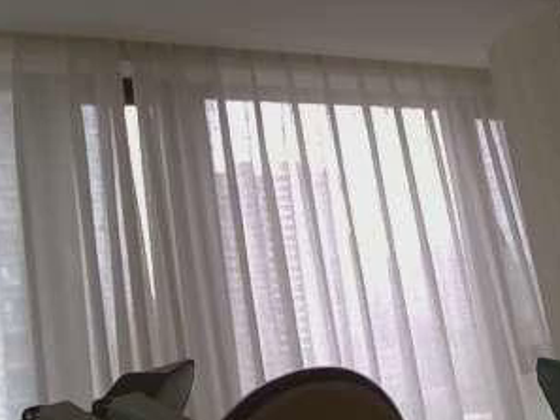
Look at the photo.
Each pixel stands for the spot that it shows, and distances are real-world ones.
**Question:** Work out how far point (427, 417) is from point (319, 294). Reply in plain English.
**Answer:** The distance from point (427, 417) to point (319, 294) is 0.66 metres.

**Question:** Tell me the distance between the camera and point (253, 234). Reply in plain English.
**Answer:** Point (253, 234) lies at roughly 2.86 metres from the camera.

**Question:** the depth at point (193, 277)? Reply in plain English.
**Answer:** Relative to the camera, point (193, 277) sits at a depth of 2.71 metres.

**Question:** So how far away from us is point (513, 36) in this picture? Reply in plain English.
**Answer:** The photo places point (513, 36) at a depth of 2.81 metres.

